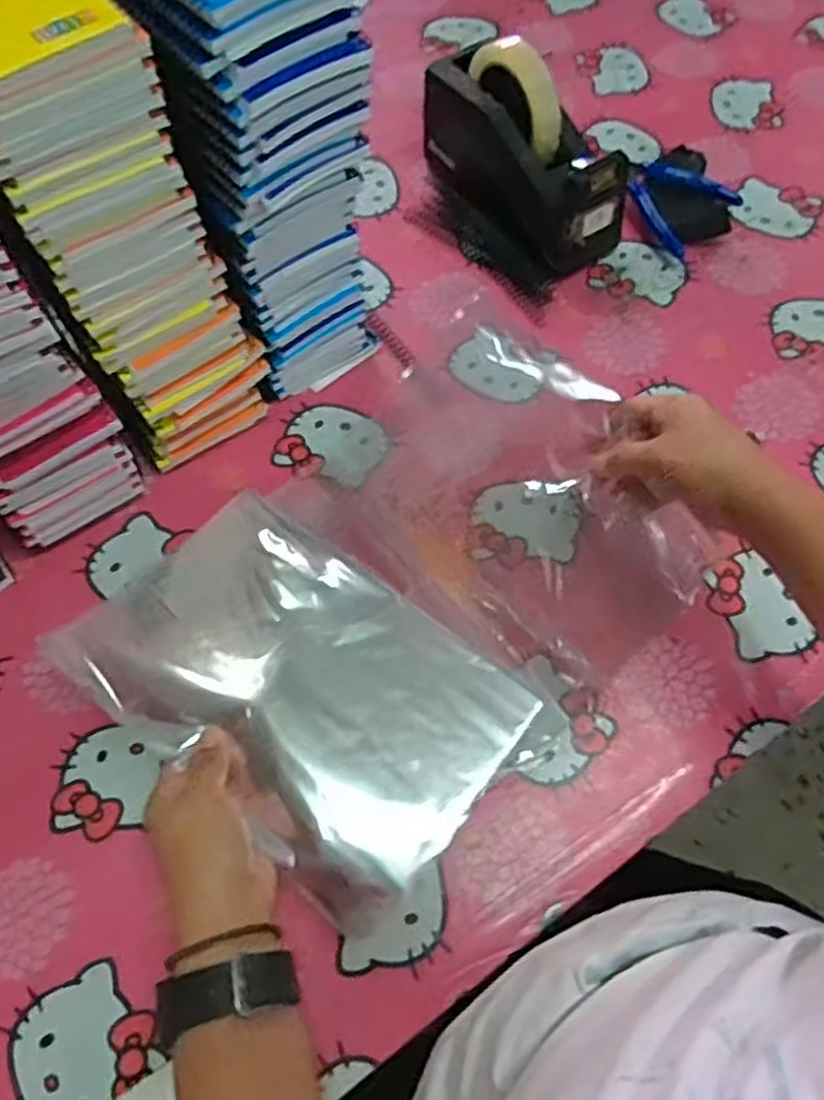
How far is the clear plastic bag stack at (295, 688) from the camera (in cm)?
47.7
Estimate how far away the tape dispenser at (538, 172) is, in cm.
64.7
